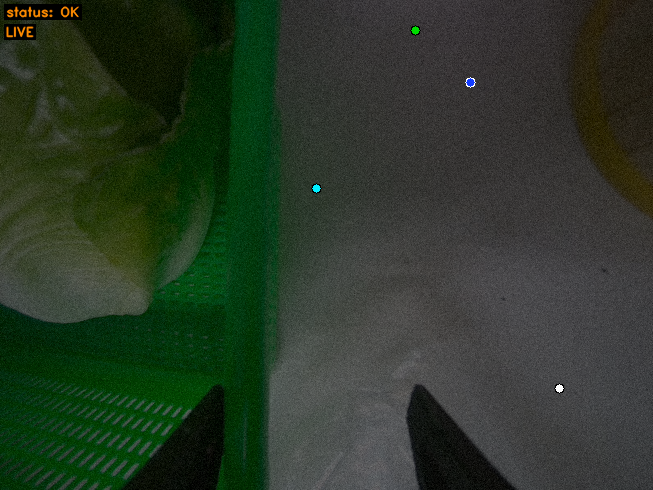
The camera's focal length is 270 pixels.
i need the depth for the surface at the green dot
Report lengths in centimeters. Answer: about 16.1 cm
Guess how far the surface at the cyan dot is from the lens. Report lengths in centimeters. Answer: about 17.3 cm
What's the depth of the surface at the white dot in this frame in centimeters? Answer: about 14.7 cm
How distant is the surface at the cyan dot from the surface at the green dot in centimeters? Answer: about 10.2 cm
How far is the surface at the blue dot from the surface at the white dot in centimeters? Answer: about 15.9 cm
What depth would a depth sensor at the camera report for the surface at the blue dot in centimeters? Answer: about 15.5 cm
